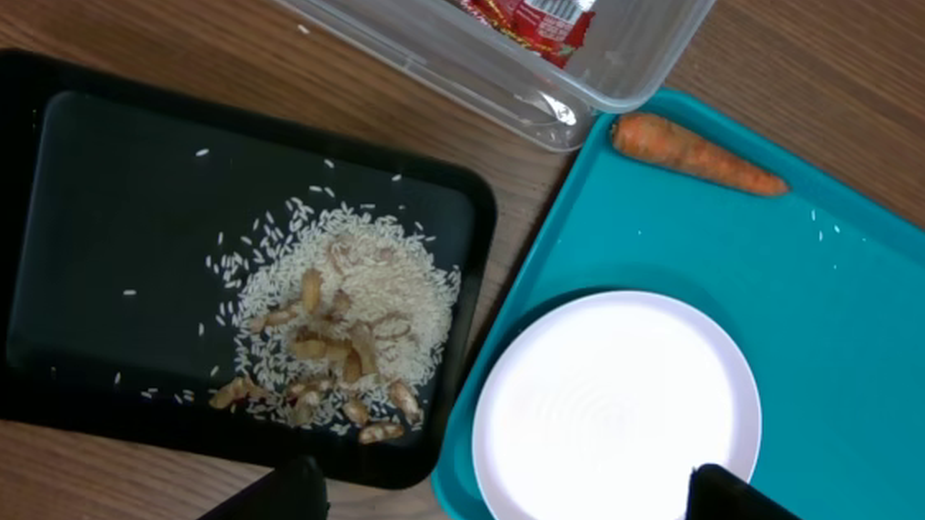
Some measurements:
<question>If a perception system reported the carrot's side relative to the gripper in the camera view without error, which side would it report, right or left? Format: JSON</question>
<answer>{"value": "right"}</answer>
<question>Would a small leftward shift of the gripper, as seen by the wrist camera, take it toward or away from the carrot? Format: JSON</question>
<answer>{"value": "away from"}</answer>
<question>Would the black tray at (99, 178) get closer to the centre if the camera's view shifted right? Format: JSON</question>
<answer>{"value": "no"}</answer>
